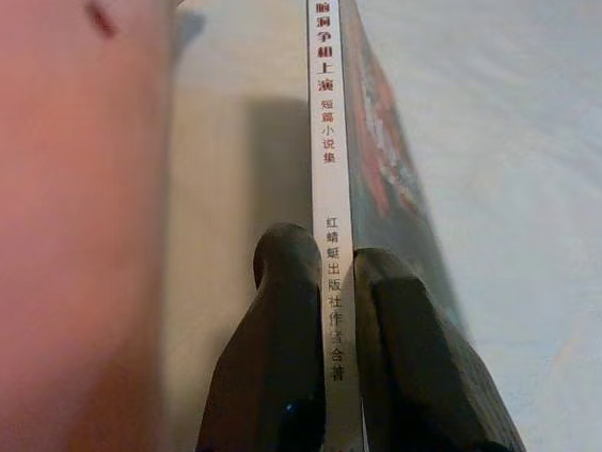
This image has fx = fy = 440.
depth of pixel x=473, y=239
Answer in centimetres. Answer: Its depth is about 22.6 cm.
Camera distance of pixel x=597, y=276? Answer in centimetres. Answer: Its depth is about 23.1 cm.
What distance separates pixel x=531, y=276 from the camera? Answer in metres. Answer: I'd estimate 0.222 m.
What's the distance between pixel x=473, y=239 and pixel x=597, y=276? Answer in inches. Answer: Somewhere around 2.8 in.
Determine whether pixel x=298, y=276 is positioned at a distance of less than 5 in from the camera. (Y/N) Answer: Y.
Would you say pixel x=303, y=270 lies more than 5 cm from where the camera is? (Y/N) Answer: Y.
